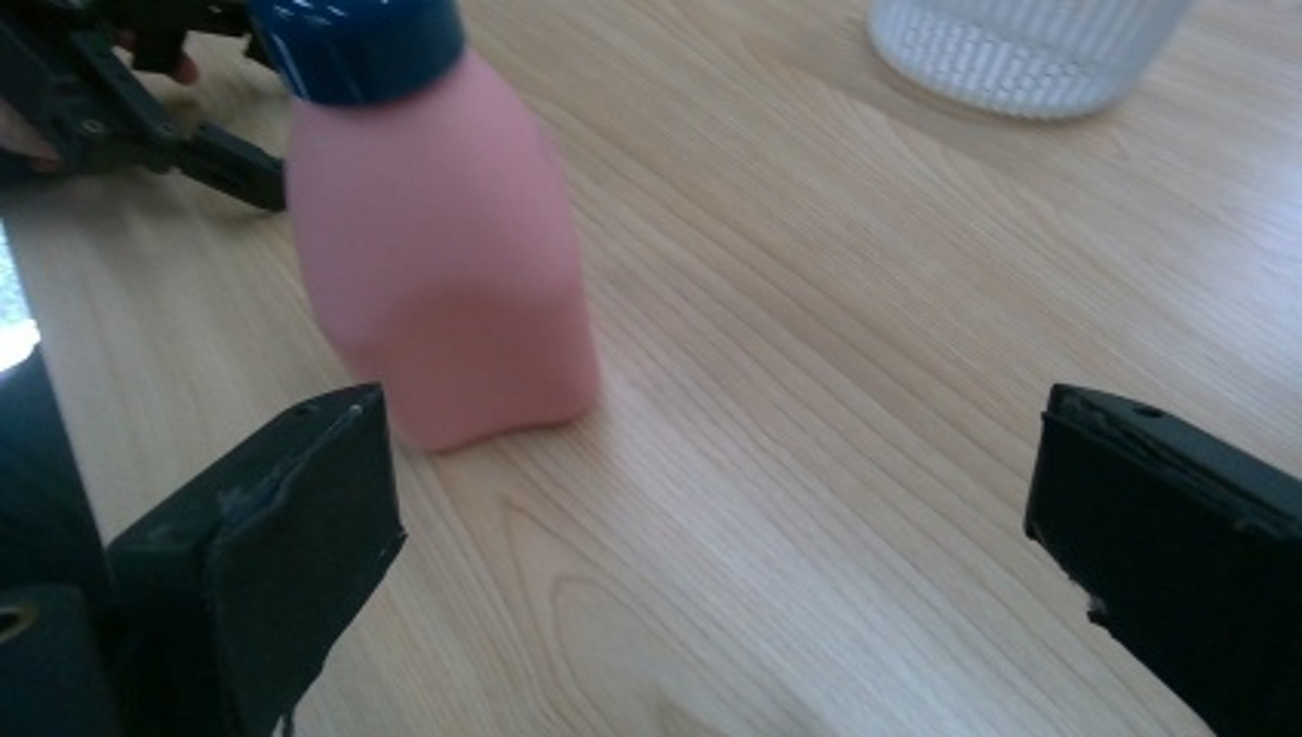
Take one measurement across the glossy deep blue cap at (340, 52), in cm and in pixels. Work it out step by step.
True size: about 3.5 cm
Edges: (268, 52), (462, 52)
Size in pixels = 462 - 268 = 194 px
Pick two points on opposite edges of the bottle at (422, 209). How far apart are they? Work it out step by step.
True size: about 6.1 cm
Edges: (297, 237), (564, 179)
Size in pixels = sqrt((564 - 297)^2 + (237 - 179)^2) = 273 px
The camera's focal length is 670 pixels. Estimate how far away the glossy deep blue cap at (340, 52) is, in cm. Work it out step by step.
Distance = focal length * true size / size in pixels = 670 * 3.5 / 194 = 12.1 cm
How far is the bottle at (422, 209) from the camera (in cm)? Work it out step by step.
Distance = focal length * true size / size in pixels = 670 * 6.1 / 273 = 15.0 cm
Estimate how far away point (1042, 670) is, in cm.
16.8
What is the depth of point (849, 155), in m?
0.287
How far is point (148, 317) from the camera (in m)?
0.252
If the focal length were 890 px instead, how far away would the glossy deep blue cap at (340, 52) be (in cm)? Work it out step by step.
Distance = focal length * true size / size in pixels = 890 * 3.5 / 194 = 16.1 cm
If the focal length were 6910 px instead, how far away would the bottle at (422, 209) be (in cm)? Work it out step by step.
Distance = focal length * true size / size in pixels = 6910 * 6.1 / 273 = 154.4 cm
